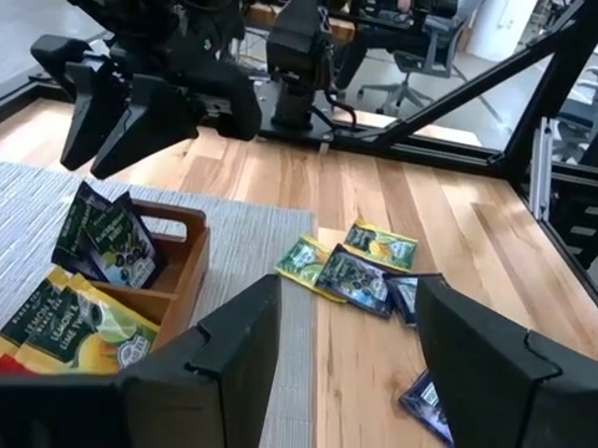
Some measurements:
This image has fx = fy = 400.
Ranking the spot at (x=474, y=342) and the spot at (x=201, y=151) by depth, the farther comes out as the spot at (x=201, y=151).
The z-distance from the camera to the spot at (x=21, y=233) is 383 mm.
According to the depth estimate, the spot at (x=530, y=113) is 587 mm from the camera.
